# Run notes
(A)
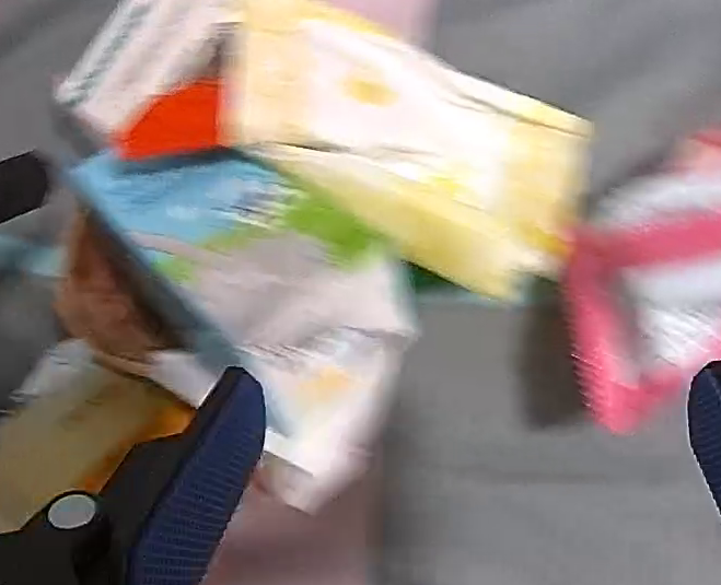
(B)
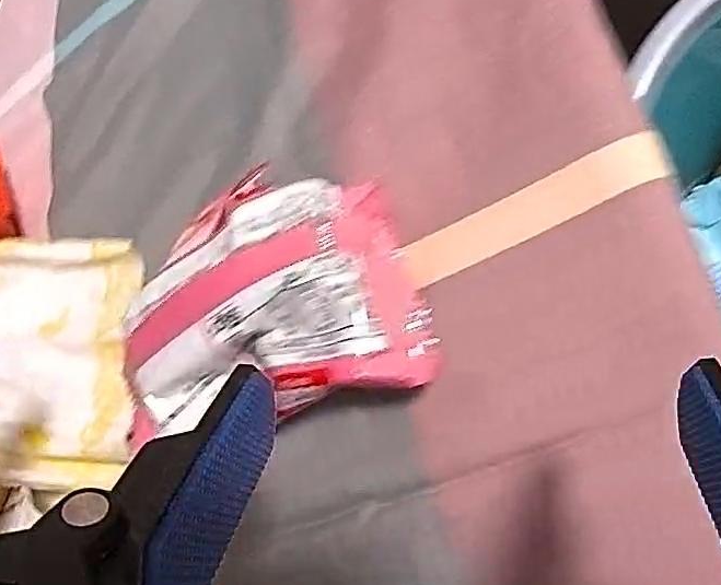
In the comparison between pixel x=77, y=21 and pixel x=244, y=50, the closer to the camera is pixel x=244, y=50.
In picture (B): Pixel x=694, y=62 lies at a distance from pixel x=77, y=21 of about 32.1 centimetres.
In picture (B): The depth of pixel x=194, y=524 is 9.0 centimetres.
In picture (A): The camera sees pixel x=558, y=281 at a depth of 21.8 centimetres.
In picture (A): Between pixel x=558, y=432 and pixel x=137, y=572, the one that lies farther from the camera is pixel x=558, y=432.
